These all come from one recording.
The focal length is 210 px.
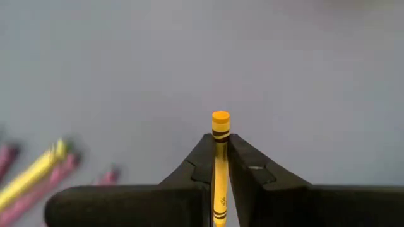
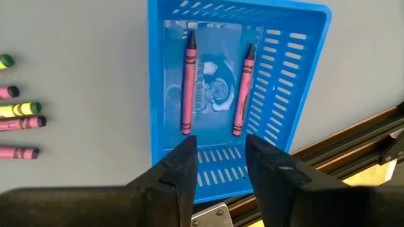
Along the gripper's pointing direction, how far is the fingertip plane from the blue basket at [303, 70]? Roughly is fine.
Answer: Roughly 5 cm.
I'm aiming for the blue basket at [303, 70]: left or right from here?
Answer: Right for the blue basket at [303, 70].
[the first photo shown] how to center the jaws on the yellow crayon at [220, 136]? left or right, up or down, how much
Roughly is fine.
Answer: Slide 0 cm to the left and 1 cm up.
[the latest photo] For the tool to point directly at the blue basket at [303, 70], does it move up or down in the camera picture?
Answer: Camera frame says up.
